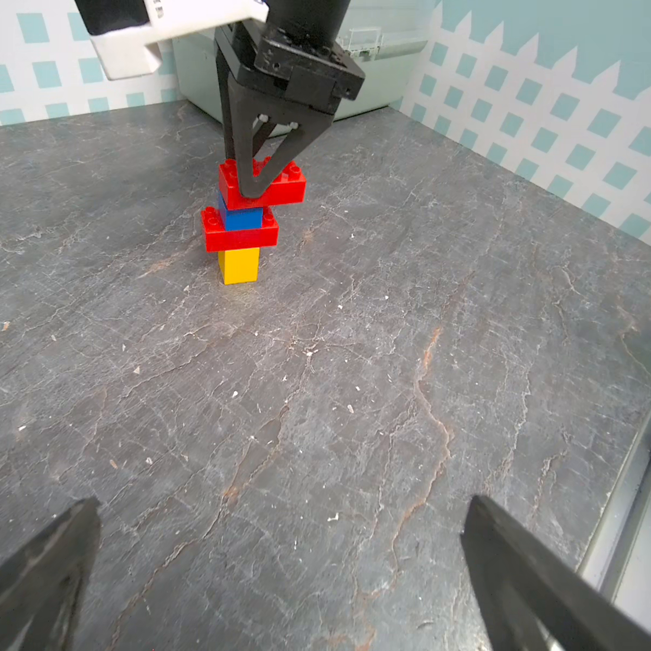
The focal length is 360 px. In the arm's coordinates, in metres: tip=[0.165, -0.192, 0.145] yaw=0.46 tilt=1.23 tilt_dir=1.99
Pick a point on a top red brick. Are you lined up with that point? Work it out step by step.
Top red brick: at (288, 188)
Spot straight below the gripper: (252, 607)
Offset right in the image ~ 0.013 m
Offset up in the image ~ 0.240 m
Image right, in the arm's axes = (cos(yaw), sin(yaw)) = (cos(0.46), sin(0.46)) = (0.896, 0.444)
Image up, in the arm's axes = (-sin(yaw), cos(yaw)) = (-0.444, 0.896)
Move = offset right * image right + offset up * image up = 0.013 * (0.896, 0.444) + 0.240 * (-0.444, 0.896) = (-0.095, 0.221) m
New position = tip + move = (0.165, -0.192) + (-0.095, 0.221) = (0.070, 0.029) m
Distance to move = sqrt((-0.095)**2 + 0.221**2) = 0.241 m
Lined up (within 0.02 m)? 0.241 >= 0.02, so no
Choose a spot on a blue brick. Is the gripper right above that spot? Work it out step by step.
Blue brick: at (239, 218)
Spot straight below the gripper: (252, 607)
Offset right in the image ~ -0.025 m
Offset up in the image ~ 0.233 m
Image right, in the arm's axes = (cos(yaw), sin(yaw)) = (cos(0.46), sin(0.46)) = (0.896, 0.444)
Image up, in the arm's axes = (-sin(yaw), cos(yaw)) = (-0.444, 0.896)
Move = offset right * image right + offset up * image up = -0.025 * (0.896, 0.444) + 0.233 * (-0.444, 0.896) = (-0.126, 0.198) m
New position = tip + move = (0.165, -0.192) + (-0.126, 0.198) = (0.039, 0.006) m
Distance to move = sqrt((-0.126)**2 + 0.198**2) = 0.235 m
Lined up (within 0.02 m)? 0.235 >= 0.02, so no
